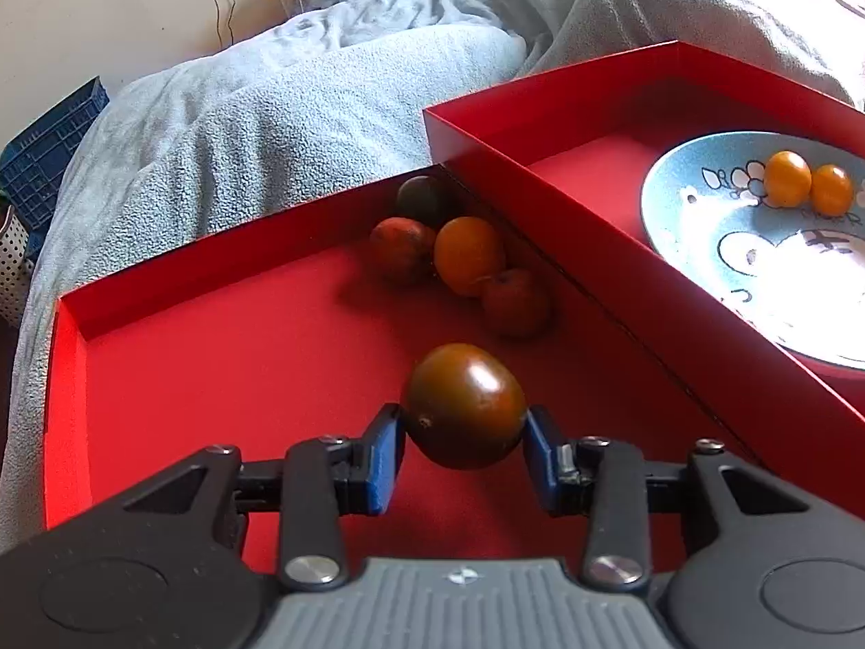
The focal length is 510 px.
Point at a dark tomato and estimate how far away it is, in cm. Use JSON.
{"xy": [466, 405], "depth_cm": 13.5}
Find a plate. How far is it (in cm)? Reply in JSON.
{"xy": [706, 195], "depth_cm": 28.6}
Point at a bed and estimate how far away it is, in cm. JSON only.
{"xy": [246, 140], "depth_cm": 32.9}
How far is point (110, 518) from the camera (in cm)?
6.1
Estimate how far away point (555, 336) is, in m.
0.236
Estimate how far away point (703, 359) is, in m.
0.164
